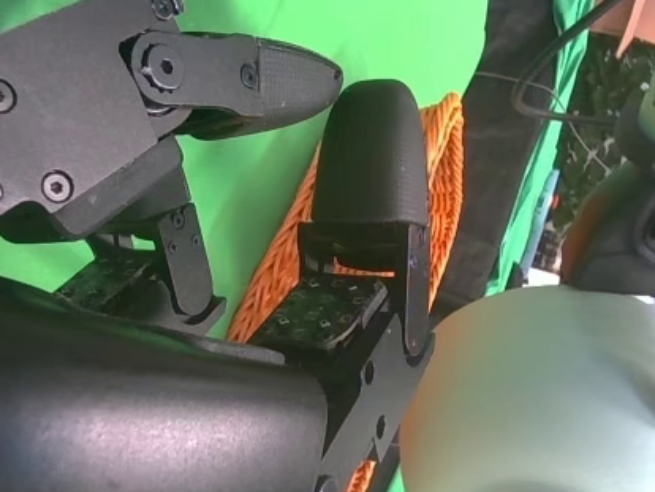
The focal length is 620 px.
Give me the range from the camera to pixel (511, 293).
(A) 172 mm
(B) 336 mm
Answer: B
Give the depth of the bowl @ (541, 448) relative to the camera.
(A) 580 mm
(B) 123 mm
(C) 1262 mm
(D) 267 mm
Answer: D
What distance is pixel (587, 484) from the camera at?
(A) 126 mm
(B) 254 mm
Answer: B
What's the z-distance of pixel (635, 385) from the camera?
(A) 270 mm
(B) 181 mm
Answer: A
